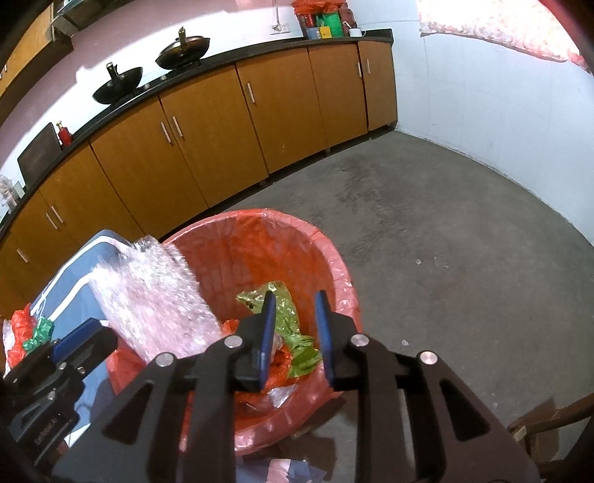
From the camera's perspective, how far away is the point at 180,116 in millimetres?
806

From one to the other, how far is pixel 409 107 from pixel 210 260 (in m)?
1.728

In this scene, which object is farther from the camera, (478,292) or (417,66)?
(417,66)

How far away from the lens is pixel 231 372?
64 millimetres

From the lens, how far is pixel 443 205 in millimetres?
902

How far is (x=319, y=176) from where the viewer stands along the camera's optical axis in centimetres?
125.5

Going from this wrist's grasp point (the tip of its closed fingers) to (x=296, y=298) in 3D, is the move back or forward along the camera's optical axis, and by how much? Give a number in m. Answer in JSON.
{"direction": "forward", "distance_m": 0.193}

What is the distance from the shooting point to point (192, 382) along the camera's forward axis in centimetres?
6.1

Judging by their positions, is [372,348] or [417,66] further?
[417,66]

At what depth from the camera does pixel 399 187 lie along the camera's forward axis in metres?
1.051

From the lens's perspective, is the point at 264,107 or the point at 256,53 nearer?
the point at 256,53

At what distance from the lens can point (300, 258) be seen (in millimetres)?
267

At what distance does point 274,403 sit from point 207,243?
0.878 ft

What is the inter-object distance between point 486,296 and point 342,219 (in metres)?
0.675

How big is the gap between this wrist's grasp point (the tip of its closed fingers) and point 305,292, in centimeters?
17.7

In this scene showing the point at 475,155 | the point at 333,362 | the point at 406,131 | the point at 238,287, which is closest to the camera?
the point at 333,362

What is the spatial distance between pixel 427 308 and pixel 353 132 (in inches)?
47.22

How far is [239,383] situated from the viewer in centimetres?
6.4

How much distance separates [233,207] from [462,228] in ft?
3.744

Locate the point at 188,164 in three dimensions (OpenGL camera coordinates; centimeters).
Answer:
(-50.7, 37.2, -95.2)

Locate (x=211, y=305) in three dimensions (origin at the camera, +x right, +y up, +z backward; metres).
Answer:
(-0.134, -0.099, -0.334)

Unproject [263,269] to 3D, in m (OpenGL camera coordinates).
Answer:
(-0.047, -0.039, -0.327)

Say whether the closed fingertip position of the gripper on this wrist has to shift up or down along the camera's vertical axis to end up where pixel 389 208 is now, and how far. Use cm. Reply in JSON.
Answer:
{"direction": "up", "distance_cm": 18.8}

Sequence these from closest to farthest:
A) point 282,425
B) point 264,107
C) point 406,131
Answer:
point 282,425 < point 264,107 < point 406,131

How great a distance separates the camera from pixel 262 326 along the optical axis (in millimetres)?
91

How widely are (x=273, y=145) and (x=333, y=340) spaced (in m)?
1.204

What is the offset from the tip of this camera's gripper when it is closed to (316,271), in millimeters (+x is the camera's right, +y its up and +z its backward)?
(21, 5, -118)
